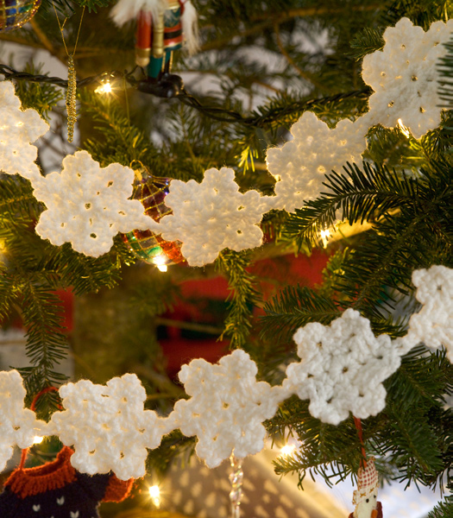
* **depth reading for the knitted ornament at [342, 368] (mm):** 499
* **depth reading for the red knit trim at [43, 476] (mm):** 643
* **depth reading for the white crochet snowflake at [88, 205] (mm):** 567
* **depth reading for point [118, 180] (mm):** 557
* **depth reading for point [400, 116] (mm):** 550
